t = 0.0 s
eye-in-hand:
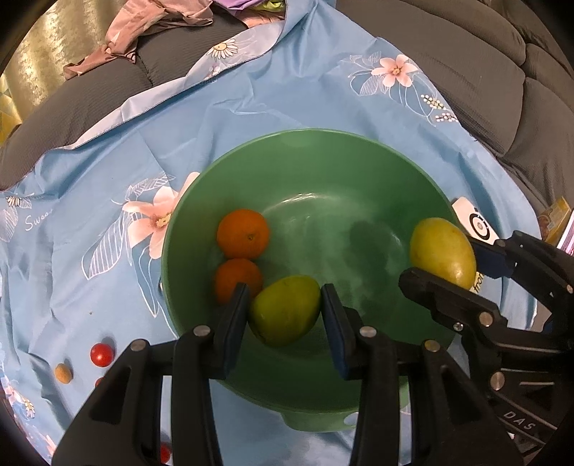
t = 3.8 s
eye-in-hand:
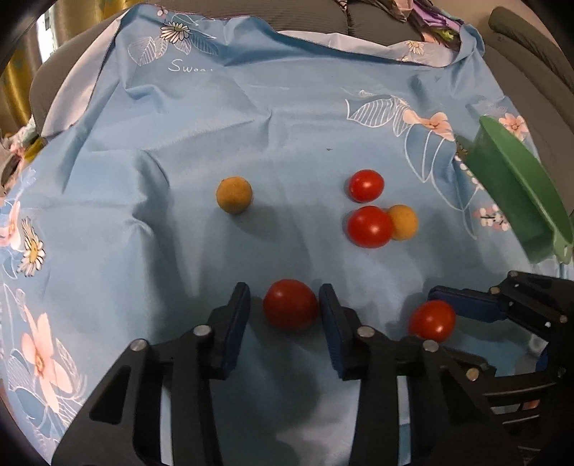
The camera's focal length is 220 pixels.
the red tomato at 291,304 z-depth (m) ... 0.10
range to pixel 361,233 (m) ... 0.13
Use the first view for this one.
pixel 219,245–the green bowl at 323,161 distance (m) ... 0.12
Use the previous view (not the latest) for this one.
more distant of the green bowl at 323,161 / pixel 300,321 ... green bowl at 323,161
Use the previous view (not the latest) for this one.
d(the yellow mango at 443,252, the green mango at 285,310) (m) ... 0.08
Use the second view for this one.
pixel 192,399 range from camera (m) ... 0.04
